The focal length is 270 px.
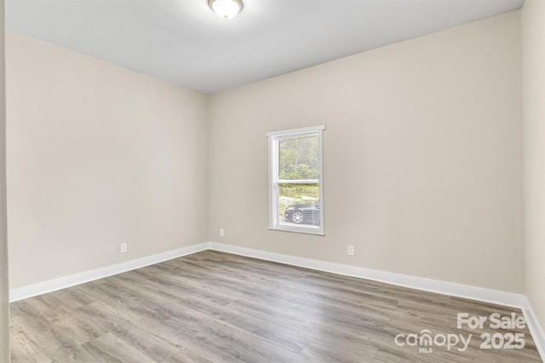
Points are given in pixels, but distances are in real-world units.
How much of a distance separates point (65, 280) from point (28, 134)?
5.54ft

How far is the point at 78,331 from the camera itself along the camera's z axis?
7.31 ft

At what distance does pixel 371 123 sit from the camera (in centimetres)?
335

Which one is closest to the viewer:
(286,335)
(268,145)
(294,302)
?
(286,335)

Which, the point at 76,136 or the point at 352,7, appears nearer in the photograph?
the point at 352,7

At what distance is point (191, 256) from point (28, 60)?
3.21m

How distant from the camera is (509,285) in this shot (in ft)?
8.55

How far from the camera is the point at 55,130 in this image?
3.14m

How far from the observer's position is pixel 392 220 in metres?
3.21

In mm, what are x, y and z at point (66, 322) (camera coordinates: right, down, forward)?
(-1783, 1222, 2381)

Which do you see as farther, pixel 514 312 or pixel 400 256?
pixel 400 256

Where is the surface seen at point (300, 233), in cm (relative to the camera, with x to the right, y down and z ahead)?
(40, 75, 394)

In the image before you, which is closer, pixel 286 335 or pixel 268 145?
pixel 286 335

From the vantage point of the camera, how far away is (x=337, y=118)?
3604 millimetres

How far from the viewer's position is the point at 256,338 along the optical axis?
2.11 metres

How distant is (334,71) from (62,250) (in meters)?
3.98

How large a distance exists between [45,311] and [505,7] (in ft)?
16.8

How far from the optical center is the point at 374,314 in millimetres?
2465

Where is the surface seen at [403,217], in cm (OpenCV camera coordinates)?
(150, 41, 314)

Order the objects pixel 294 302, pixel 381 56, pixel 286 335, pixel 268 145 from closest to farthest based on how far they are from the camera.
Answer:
1. pixel 286 335
2. pixel 294 302
3. pixel 381 56
4. pixel 268 145

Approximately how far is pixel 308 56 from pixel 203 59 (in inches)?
53.8

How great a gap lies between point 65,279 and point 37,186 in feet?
3.64

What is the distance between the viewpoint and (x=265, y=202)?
169 inches
